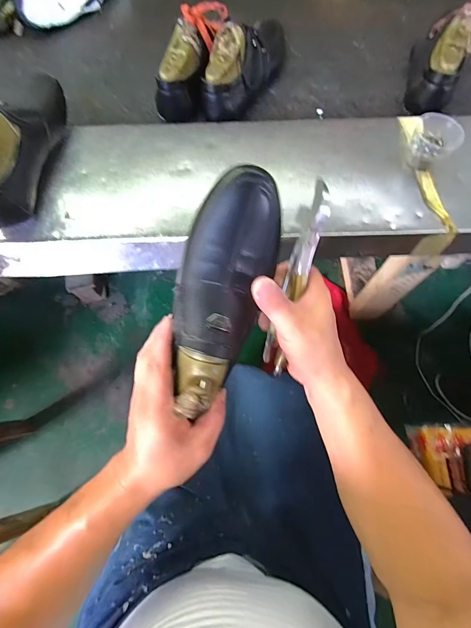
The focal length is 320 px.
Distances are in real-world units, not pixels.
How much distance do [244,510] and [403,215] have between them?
484 mm

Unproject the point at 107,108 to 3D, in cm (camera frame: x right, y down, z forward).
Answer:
(-22.8, -36.7, 56.4)

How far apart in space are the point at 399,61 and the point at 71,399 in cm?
121.8

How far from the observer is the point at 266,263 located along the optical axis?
0.290 m

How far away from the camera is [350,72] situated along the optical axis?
0.599 m

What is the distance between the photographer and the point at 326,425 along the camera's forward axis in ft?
1.010

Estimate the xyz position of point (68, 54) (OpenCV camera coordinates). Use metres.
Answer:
(-0.329, -0.511, 0.622)

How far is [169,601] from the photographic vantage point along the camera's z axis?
34.4 centimetres

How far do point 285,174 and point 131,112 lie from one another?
31.8 centimetres

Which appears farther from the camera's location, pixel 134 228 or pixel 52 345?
pixel 52 345

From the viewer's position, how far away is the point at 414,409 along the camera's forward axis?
96.8 cm

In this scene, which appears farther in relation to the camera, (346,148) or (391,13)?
(391,13)

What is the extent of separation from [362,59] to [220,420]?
71.5 centimetres

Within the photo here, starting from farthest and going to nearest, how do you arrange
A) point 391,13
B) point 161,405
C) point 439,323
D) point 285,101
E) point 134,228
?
point 439,323 > point 391,13 > point 285,101 > point 134,228 > point 161,405

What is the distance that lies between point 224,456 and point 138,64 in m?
0.742

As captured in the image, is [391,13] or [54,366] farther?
[54,366]

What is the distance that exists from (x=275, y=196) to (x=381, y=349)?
3.180 ft

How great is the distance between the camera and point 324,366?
0.285m

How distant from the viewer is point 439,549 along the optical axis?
26.0 cm

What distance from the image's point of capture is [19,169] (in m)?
0.416

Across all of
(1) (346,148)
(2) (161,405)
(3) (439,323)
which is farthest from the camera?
(3) (439,323)

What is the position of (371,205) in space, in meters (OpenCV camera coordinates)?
(0.193, -0.155, 0.448)

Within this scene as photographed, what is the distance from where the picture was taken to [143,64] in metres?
0.610
